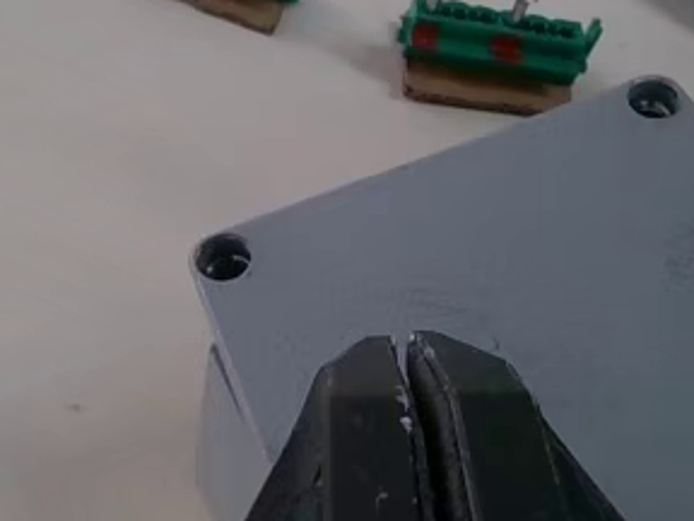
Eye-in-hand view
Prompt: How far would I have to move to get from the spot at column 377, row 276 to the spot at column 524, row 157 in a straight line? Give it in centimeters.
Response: About 2.9cm.

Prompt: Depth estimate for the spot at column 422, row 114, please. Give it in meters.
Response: About 0.234m.

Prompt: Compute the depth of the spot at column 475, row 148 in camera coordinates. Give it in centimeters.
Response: About 13.9cm.

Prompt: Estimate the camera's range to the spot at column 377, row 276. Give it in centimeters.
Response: About 12.7cm.

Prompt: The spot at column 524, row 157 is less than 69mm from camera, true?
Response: No.

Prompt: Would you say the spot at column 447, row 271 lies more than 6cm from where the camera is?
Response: Yes.

